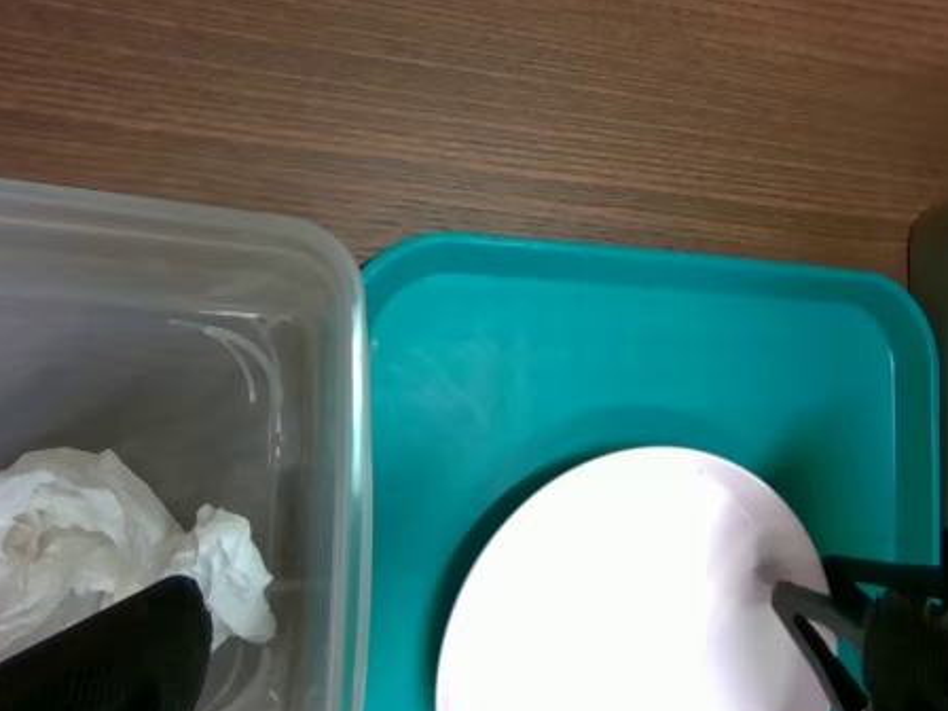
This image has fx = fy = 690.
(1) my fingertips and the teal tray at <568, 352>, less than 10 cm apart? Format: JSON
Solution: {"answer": false}
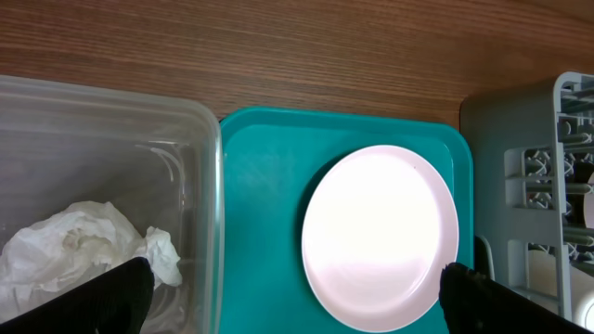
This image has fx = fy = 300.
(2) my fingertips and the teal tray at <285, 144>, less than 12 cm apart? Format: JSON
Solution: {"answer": false}
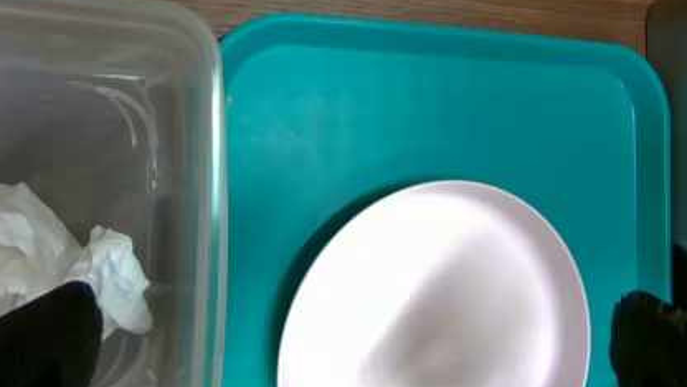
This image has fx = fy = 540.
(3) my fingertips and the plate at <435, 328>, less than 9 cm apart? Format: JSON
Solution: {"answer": false}
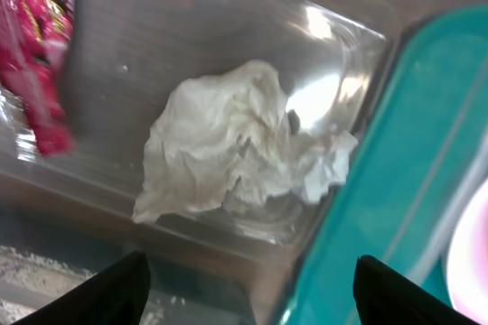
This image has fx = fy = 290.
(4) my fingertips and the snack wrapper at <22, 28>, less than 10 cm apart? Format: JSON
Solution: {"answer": false}
